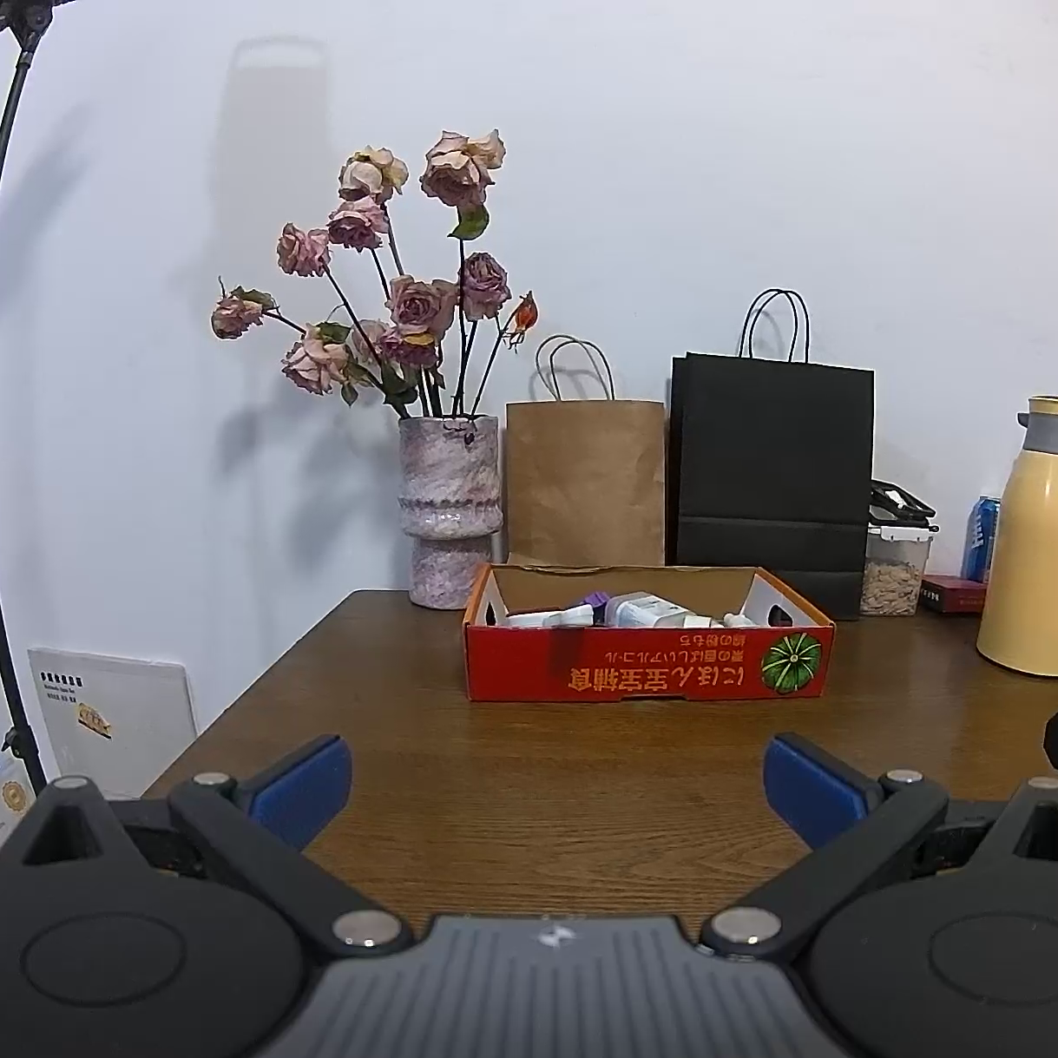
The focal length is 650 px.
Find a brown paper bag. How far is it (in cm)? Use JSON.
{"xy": [584, 463], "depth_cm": 80.0}
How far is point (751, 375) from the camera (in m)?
0.730
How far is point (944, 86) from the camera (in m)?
0.678
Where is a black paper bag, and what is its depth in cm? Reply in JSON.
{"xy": [767, 440], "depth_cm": 74.2}
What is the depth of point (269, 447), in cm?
86.5
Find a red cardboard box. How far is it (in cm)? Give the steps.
Pixel: (511, 664)
Edge pixels: (463, 633), (833, 633)
Apparent size = 833 - 463 = 370 px
True size ≈ 32.1 cm
Distance from the camera = focal length × true size / apparent size = 650 × 32.1 / 370 = 56.4 cm
